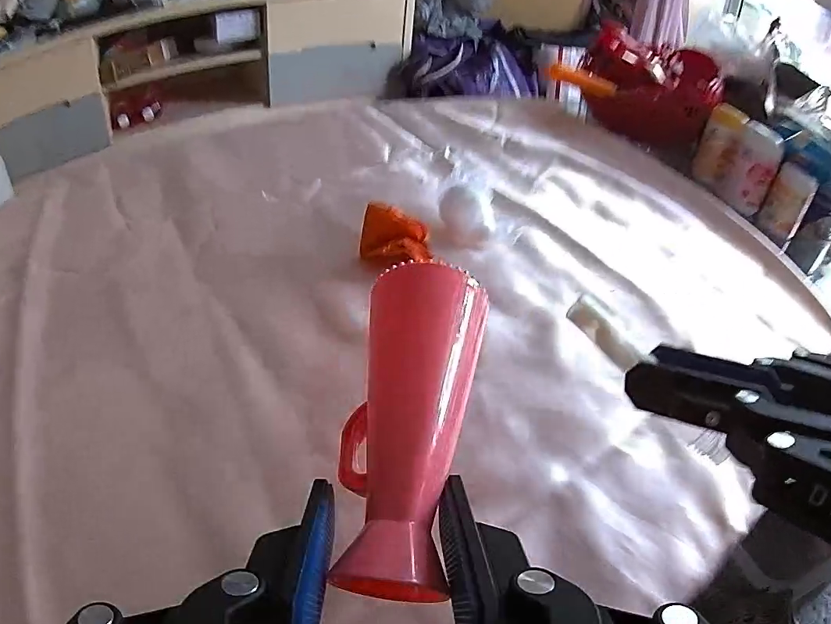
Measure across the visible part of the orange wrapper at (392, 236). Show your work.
Physical size: about 4.0 cm
Edge pixels: (360, 236), (428, 236)
Size in pixels = 428 - 360 = 68 px
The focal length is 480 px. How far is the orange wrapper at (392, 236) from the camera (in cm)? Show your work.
Depth = focal length * physical size / size in pixels = 480 * 4.0 / 68 = 28.2 cm
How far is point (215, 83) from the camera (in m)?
1.294
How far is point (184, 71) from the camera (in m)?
1.149
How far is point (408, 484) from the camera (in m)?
0.103
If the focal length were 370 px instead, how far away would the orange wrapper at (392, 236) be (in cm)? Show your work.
Depth = focal length * physical size / size in pixels = 370 * 4.0 / 68 = 21.8 cm
